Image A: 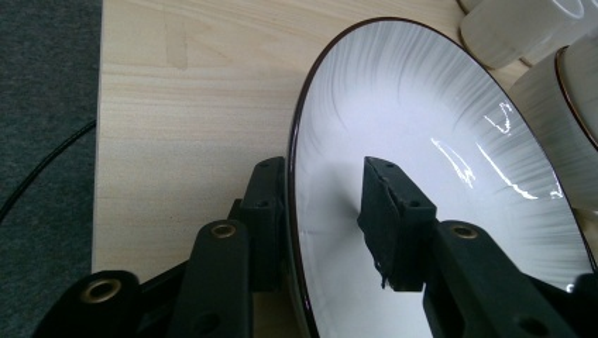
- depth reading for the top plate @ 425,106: 17.9 cm
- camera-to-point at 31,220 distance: 59.8 cm
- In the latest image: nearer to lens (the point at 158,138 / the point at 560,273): the point at 158,138
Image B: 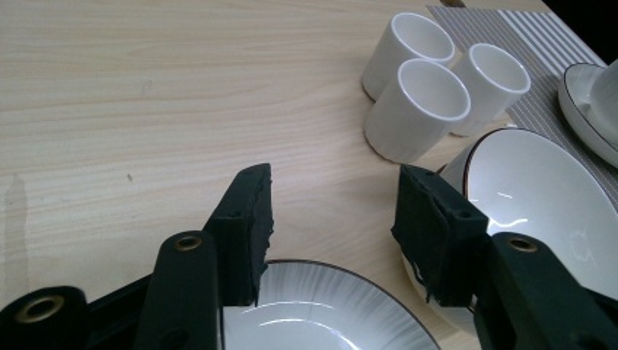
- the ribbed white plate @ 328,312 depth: 18.4 cm
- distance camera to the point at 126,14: 28.2 cm
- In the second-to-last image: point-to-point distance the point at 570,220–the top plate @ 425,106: 10.0 cm
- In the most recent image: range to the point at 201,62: 27.9 cm
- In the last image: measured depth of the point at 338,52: 33.9 cm
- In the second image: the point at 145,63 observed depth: 26.1 cm
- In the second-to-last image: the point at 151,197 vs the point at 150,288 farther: the point at 151,197
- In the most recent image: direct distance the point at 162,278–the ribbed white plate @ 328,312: 14.3 cm
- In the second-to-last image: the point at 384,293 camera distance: 11.9 cm
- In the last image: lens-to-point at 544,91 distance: 41.9 cm
